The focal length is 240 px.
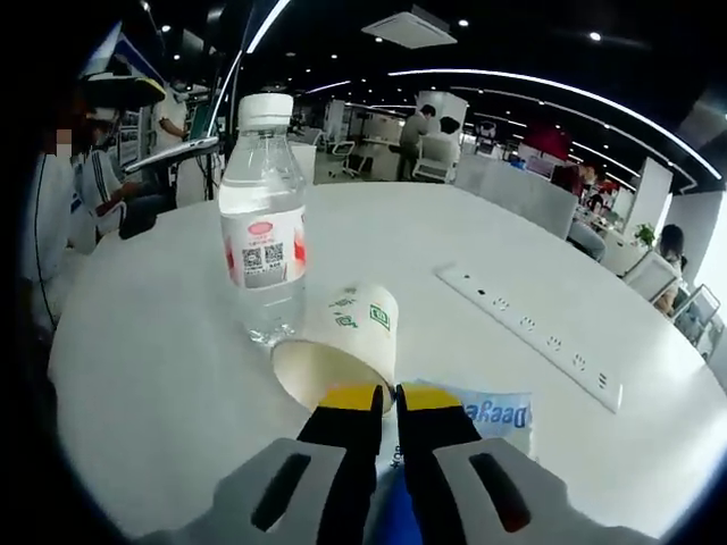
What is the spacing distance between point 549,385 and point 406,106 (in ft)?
19.21

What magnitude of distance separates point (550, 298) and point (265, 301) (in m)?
0.38

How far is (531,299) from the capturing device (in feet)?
1.00

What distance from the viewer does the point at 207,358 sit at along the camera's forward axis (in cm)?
14.8

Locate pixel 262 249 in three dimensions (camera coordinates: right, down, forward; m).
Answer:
(-0.070, -0.015, 0.122)

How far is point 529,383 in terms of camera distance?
0.18 metres

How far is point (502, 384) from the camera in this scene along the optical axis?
17.8cm

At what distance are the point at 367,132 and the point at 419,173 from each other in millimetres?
2706

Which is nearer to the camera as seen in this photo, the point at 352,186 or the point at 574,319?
the point at 574,319

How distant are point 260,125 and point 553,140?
3.36 metres

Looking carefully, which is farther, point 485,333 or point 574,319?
point 574,319

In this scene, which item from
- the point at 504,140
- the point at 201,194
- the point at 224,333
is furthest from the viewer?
the point at 504,140

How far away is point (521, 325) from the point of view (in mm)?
251

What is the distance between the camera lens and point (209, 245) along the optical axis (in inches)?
11.01

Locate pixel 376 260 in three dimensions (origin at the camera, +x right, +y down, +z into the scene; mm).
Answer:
(-13, -21, 316)

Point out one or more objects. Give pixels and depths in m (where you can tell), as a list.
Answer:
- blue wipes packet [483,411]: 0.133 m
- white round table [148,341]
- laptop [180,151]
- clear water bottle [264,223]
- long white power strip [533,336]: 0.237 m
- paper cup [341,346]: 0.106 m

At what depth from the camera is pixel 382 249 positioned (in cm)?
34.5

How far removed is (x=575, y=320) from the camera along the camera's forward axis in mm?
277
